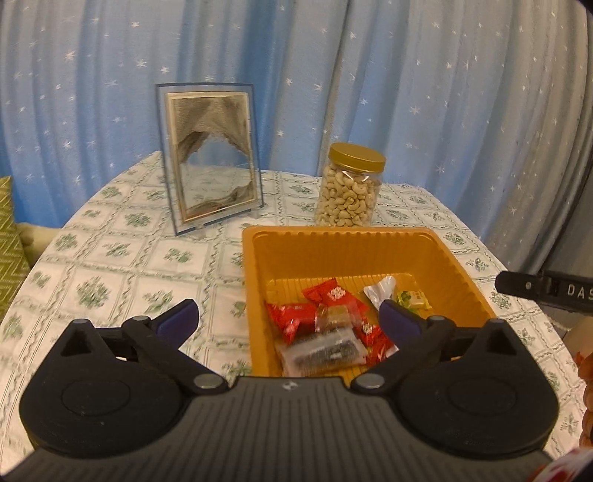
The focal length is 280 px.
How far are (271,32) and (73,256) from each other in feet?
2.139

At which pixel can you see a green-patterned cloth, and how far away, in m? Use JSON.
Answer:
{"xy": [111, 260], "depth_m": 0.325}

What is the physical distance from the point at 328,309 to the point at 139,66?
2.261 feet

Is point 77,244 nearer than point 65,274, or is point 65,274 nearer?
point 65,274

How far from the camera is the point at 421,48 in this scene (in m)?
0.543

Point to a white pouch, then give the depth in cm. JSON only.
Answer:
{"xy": [382, 291], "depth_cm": 31.6}

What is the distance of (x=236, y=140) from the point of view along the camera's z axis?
419mm

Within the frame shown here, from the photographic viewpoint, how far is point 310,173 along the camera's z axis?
704 millimetres

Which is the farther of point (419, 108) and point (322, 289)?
point (419, 108)

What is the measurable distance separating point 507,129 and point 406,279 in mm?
727

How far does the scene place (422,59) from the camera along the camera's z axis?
0.560 metres

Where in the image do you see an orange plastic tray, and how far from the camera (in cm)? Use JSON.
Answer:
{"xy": [348, 256], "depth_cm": 35.3}

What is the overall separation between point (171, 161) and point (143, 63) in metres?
0.416

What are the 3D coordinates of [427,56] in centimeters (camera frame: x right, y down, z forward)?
(36.4, -46.9, 55.1)

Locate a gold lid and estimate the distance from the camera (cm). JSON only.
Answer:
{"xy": [357, 157], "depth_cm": 39.2}

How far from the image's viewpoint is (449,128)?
0.721 meters

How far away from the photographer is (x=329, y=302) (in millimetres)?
295

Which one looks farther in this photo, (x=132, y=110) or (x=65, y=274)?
(x=132, y=110)

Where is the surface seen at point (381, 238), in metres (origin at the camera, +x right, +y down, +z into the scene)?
(0.122, 0.005, 0.352)

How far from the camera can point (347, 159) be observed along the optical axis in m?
0.397

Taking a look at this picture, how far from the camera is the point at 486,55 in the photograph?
565 mm

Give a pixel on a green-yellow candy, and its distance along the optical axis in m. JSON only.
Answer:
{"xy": [413, 299], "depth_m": 0.327}
